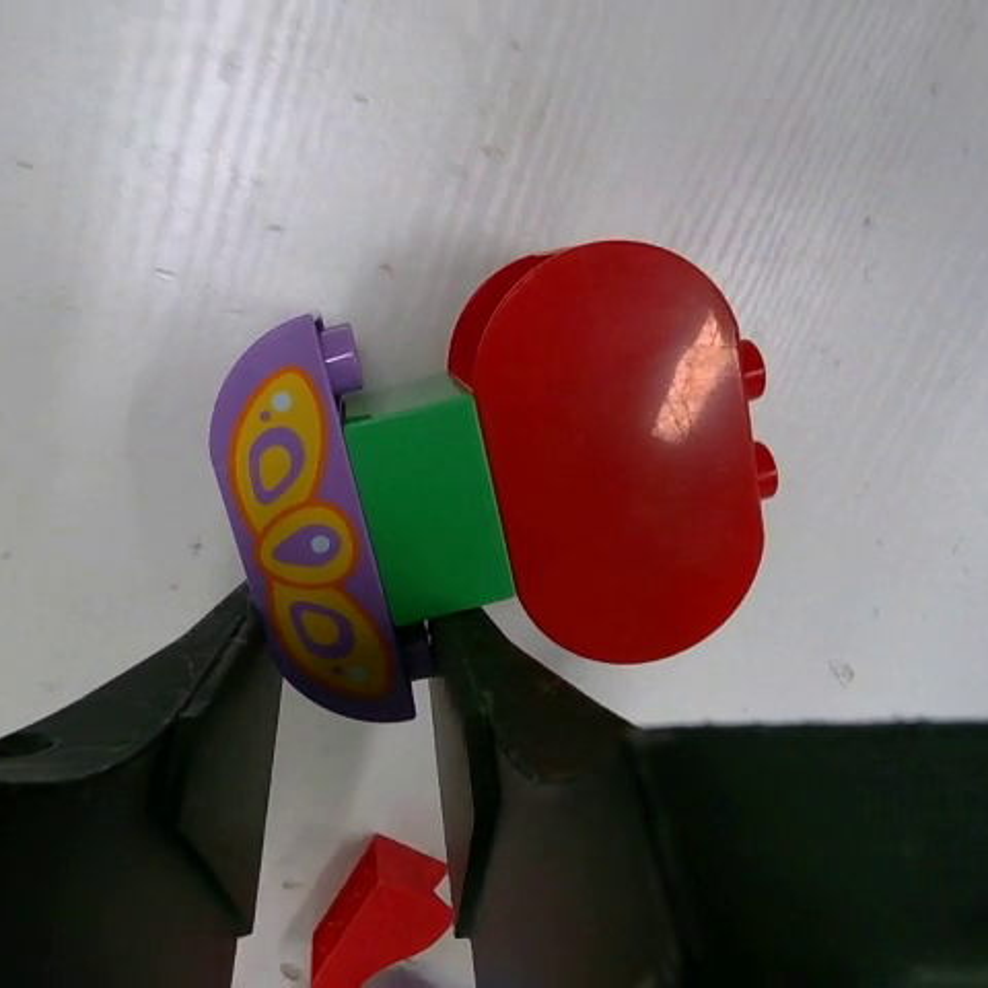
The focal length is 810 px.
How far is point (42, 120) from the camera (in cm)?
13.8
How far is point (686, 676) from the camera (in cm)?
17.2
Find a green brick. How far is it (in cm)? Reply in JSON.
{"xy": [412, 437], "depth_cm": 10.9}
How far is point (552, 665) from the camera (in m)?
0.169
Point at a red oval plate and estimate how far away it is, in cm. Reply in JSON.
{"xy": [600, 355], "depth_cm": 10.8}
